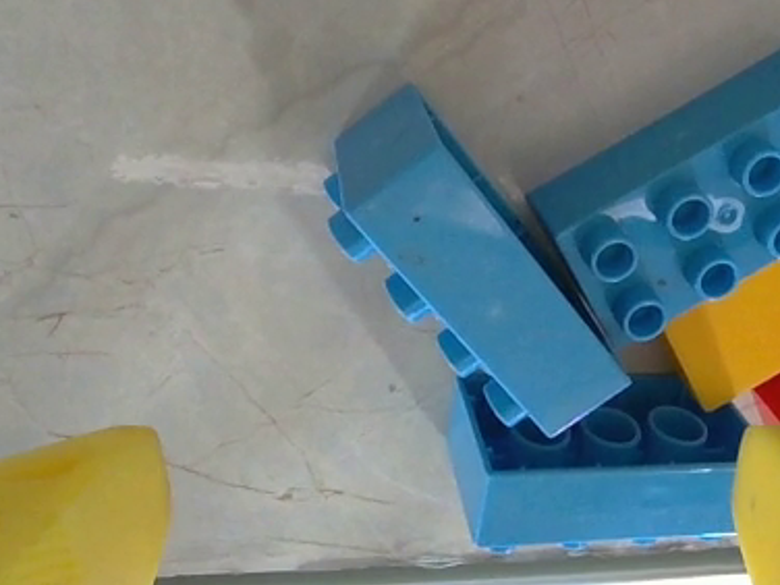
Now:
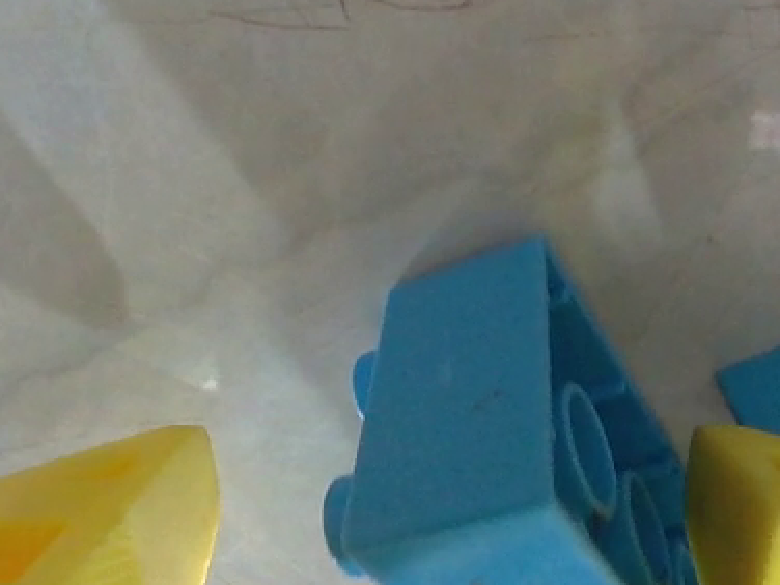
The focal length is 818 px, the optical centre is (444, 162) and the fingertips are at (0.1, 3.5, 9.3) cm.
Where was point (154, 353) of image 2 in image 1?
[193, 195]
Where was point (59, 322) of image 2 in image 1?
[133, 176]
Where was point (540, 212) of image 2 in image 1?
[419, 83]
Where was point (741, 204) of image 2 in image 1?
[533, 75]
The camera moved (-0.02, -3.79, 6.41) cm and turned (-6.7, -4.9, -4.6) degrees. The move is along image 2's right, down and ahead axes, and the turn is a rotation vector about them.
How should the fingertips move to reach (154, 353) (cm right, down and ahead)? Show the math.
Match in image 1: (193, 195)
Lens distortion: small
Corrected for the turn = (193, 195) rotated by (6.7, 4.9, 4.6) degrees = (269, 82)
Shift in y = 82 - 353 = -271 px
Pixels from centre = 82 - 162 = -80 px
Depth = (focal length * move down - pixels from centre * move ahead) / shift = (818 * (-3.79) - (-80) * 6.41) / (-271) = (-3100.22 - (-512.8)) / (-271) = -2587.42 / (-271) = 9.5 cm
Right of the camera = (x - centre x) * depth / focal length = (154 - 444) * 9.5 / 818 = -3.4 cm
Down from the camera = (y - centre y) * depth / focal length = (353 - 162) * 9.5 / 818 = 2.2 cm
Offset = (right, down, depth) - fingertips = (-3.4, 2.2, 9.5) - (0.1, 3.5, 9.3) = (-3.5, -1.3, 0.2) cm
Is that point where the fingertips would close? maybe
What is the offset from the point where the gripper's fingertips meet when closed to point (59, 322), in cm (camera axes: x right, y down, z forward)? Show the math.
Match in image 1: (133, 176)
Lens distortion: small
Corrected for the turn = (133, 176) rotated by (6.7, 4.9, 4.6) degrees = (213, 59)
Shift in y = 59 - 322 = -263 px
Pixels from centre = 59 - 162 = -103 px
Depth = (focal length * move down - pixels from centre * move ahead) / shift = (818 * (-3.79) - (-103) * 6.41) / (-263) = (-3100.22 - (-660.23)) / (-263) = -2439.99 / (-263) = 9.3 cm
Right of the camera = (x - centre x) * depth / focal length = (59 - 444) * 9.3 / 818 = -4.4 cm
Down from the camera = (y - centre y) * depth / focal length = (322 - 162) * 9.3 / 818 = 1.8 cm
Offset = (right, down, depth) - fingertips = (-4.4, 1.8, 9.3) - (0.1, 3.5, 9.3) = (-4.5, -1.7, 0.0) cm
Is that point where the fingertips would close? maybe
